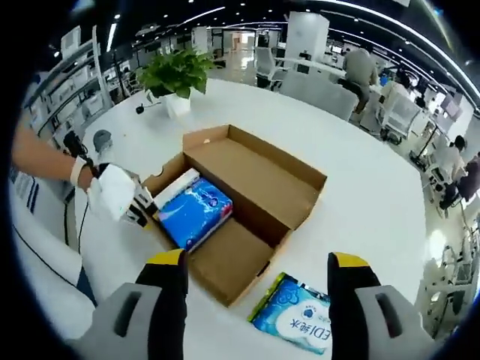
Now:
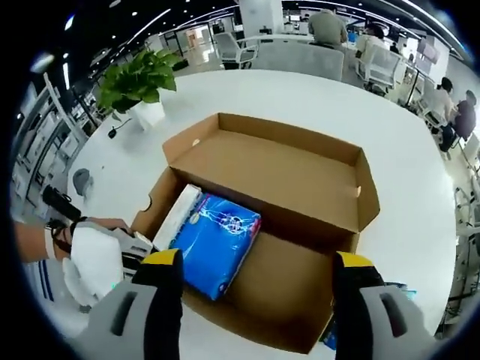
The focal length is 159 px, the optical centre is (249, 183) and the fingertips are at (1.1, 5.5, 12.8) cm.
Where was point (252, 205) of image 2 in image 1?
[228, 193]
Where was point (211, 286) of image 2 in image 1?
[181, 237]
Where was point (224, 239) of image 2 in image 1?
[201, 210]
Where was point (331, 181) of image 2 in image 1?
[292, 194]
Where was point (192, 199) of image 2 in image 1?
[191, 179]
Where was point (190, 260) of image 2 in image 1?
[174, 217]
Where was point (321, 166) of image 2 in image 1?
[291, 183]
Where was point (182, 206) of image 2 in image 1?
[182, 181]
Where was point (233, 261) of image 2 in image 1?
[203, 227]
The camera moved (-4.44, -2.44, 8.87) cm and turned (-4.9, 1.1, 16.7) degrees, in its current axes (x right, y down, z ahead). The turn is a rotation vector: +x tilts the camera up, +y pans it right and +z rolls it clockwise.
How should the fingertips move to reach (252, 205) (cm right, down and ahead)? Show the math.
In image 1: (228, 193)
Lens distortion: small
Corrected for the turn = (228, 193) rotated by (4.9, -1.1, -16.7) degrees = (227, 186)
Parallax in x = 227 - 252 = -25 px
Pixels from centre = 227 - 249 = -22 px
Depth = (focal length × move right - pixels from centre × move ahead) / parallax = (159 × (-4.44) - (-22) × 8.87) / (-25) = (-705.96 - (-195.14)) / (-25) = -510.82 / (-25) = 20.4 cm
Right of the camera = (x - centre x) × depth / focal length = (252 - 249) × 20.4 / 159 = 0.4 cm
Down from the camera = (y - centre y) × depth / focal length = (205 - 183) × 20.4 / 159 = 2.8 cm
From the fingertips = (right, down, depth) - fingertips = (0.4, 2.8, 20.4) - (1.1, 5.5, 12.8) = (-0.7, -2.7, 7.6) cm
Between the fingers? no
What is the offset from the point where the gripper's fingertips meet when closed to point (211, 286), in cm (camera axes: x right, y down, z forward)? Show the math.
In image 1: (181, 237)
Lens distortion: too large to triangulate
Depth by eye ≈ 16.8 cm
Right of the camera ≈ -4.8 cm
Down from the camera ≈ 13.1 cm
From the fingertips = (right, down, depth) - fingertips = (-4.8, 13.1, 16.8) - (1.1, 5.5, 12.8) = (-5.9, 7.6, 4.0) cm
Between the fingers? no
